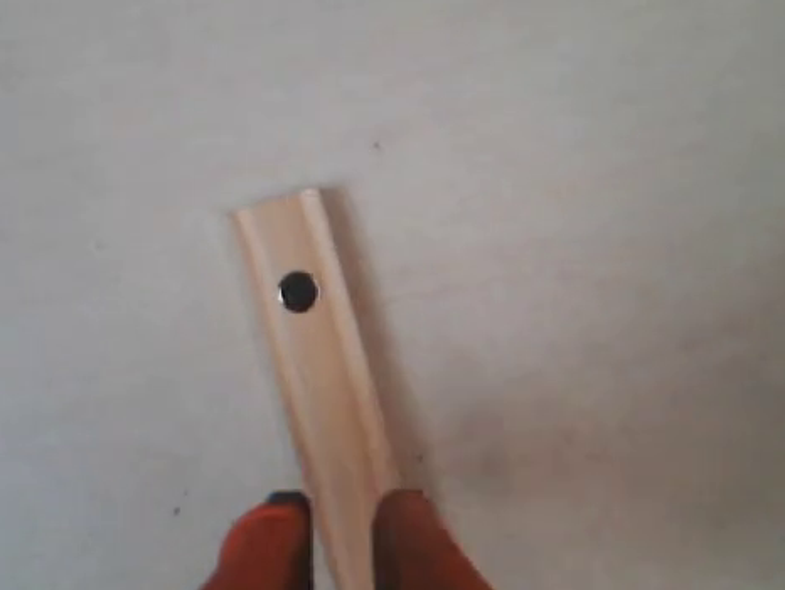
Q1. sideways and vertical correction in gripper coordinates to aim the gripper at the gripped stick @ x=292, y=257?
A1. 1.0 centimeters left and 3.3 centimeters up.

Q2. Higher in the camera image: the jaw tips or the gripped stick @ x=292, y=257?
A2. The gripped stick @ x=292, y=257.

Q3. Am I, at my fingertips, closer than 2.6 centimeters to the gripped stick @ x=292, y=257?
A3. Nope.

